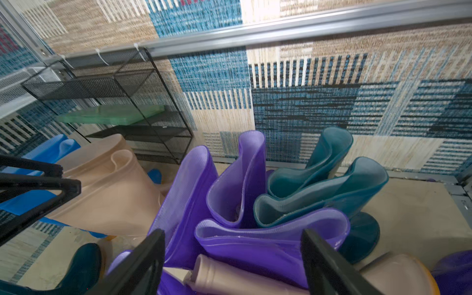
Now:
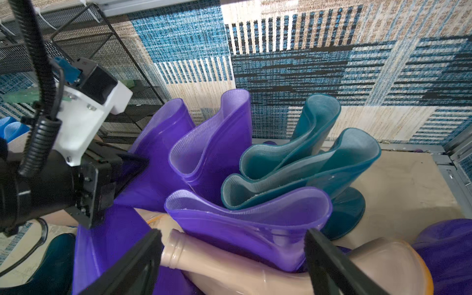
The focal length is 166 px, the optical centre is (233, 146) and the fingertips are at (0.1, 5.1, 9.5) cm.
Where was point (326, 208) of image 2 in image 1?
[344, 227]
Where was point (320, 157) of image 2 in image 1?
[335, 181]
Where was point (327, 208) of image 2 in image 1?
[346, 227]
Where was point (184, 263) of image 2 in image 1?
[216, 287]
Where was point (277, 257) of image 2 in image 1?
[299, 273]
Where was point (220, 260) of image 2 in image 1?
[247, 282]
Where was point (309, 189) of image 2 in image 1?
[329, 210]
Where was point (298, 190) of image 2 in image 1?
[319, 210]
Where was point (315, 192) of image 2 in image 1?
[334, 212]
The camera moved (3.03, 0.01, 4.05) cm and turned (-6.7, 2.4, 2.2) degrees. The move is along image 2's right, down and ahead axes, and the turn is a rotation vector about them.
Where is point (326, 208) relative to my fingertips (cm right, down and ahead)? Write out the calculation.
Same point in image 1: (344, 227)
Lens distortion: small, but non-square pixels can throw off triangulation
Depth ≈ 13.8 cm
Right of the camera ≈ 7.8 cm
Down from the camera ≈ 4.9 cm
From the fingertips = (right, down, depth) - fingertips = (7.8, 4.9, 13.8) - (0.1, 5.1, 9.5) = (7.7, -0.2, 4.3) cm
Is that point where the fingertips would close? no
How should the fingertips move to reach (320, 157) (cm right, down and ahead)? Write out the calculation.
Same point in image 1: (335, 181)
Lens distortion: small
With the camera's turn undone = (335, 181) rotated by (6.7, -2.4, -2.2) degrees = (325, 157)
Disparity in x = 325 - 320 = 5 px, too small to triangulate
Depth ≈ 17.4 cm
Right of the camera = (x - centre x) * depth / focal length = (320 - 233) * 17.4 / 166 = 9.1 cm
Down from the camera = (y - centre y) * depth / focal length = (157 - 146) * 17.4 / 166 = 1.2 cm
From the fingertips = (right, down, depth) - fingertips = (9.1, 1.2, 17.4) - (0.1, 5.1, 9.5) = (9.0, -3.9, 7.9) cm
Is that point where the fingertips would close? no
